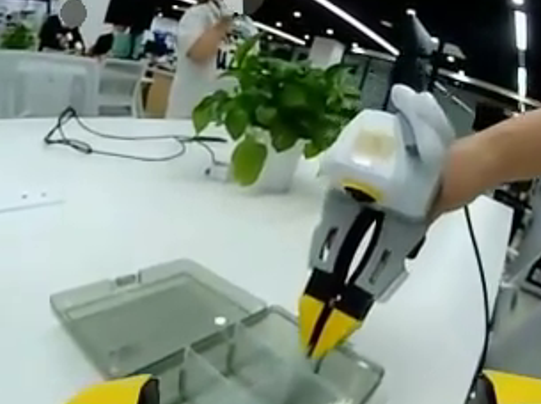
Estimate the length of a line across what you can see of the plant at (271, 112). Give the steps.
Physical span: about 24.9 cm
Edge pixels: (230, 164), (309, 66)
Apparent span = sqrt((309 - 230)^2 + (164 - 66)^2) = 126 px
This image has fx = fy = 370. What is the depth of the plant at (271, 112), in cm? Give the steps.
Distance from the camera = focal length * physical span / apparent span = 370 * 24.9 / 126 = 73.1 cm
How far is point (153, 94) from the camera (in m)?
4.310
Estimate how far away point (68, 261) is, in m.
0.346
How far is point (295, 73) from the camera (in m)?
0.698
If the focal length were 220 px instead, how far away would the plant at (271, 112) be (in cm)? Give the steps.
Distance from the camera = focal length * physical span / apparent span = 220 * 24.9 / 126 = 43.5 cm
